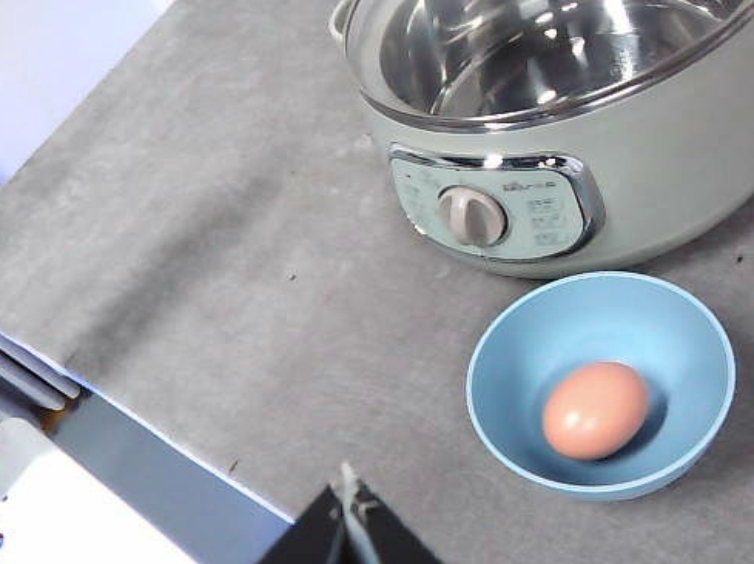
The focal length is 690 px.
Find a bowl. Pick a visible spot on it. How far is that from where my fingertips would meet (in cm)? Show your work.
Where the fingertips would meet: at (348, 500), depth ≈ 13.4 cm
Bowl: at (639, 321), depth ≈ 36.5 cm
Ahead = object depth − fingertip depth = 36.5 − 13.4 = 23.1 cm
Right of the fingertips ≈ 15.2 cm
Down from the fingertips ≈ -4.9 cm
Straight-line distance = √(ahead² + right² + down²) = √(23.1² + 15.2² + (-4.9)²) = 28.1 cm
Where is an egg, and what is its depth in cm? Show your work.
Pixel: (594, 410)
Edge pixels: (555, 450), (634, 372)
Size in pixels = √((634 − 555)² + (450 − 372)²) = 111 px
Physical size ≈ 5.5 cm
Depth = focal length × physical size ÷ size in pixels = 690 × 5.5 ÷ 111 = 34.2 cm
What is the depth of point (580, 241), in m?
0.37
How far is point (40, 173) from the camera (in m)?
0.81
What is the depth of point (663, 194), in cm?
35.1
